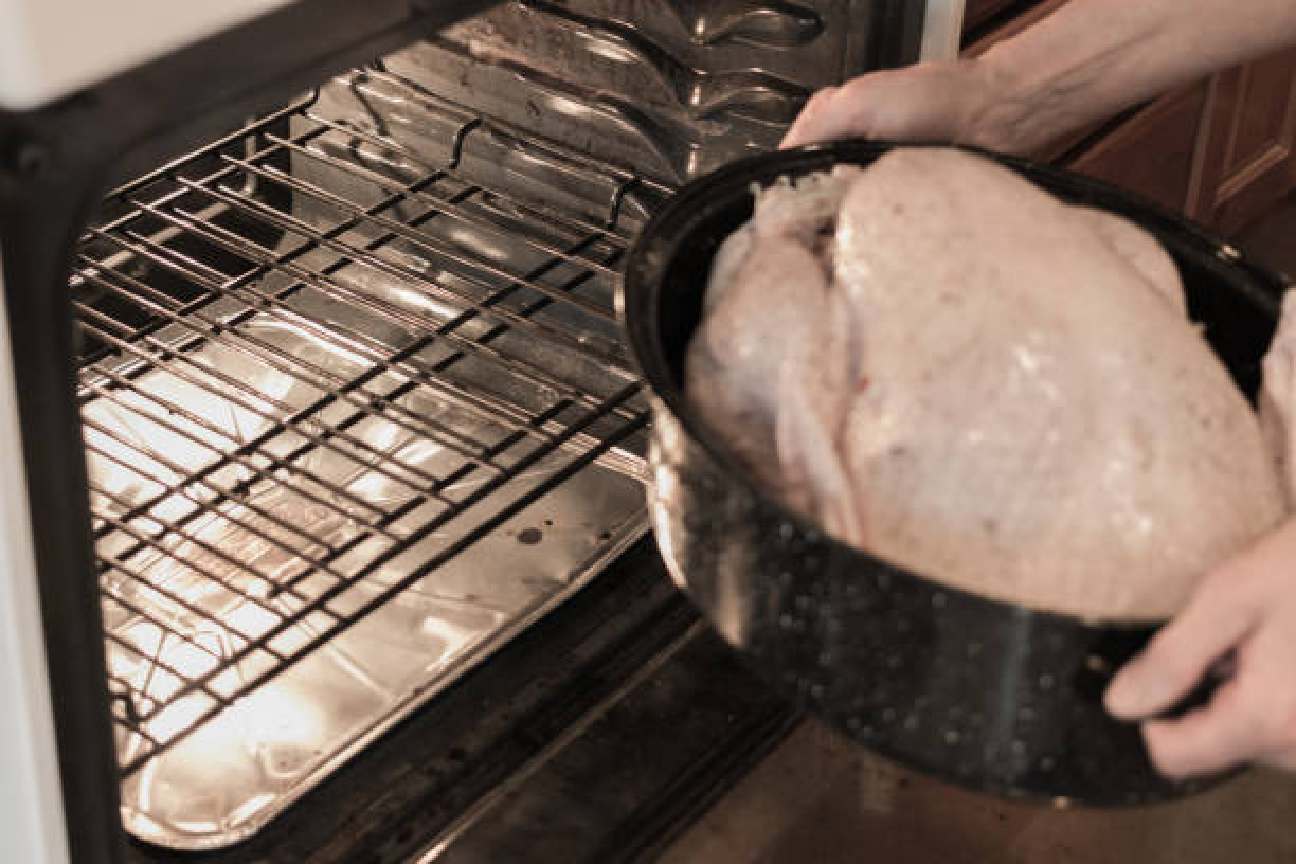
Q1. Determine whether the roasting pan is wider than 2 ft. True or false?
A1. False.

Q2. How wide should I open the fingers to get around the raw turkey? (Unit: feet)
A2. 0.7 ft.

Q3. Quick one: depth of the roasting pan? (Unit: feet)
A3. 4.4 ft.

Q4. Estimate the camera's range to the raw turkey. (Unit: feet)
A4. 4.7 ft.

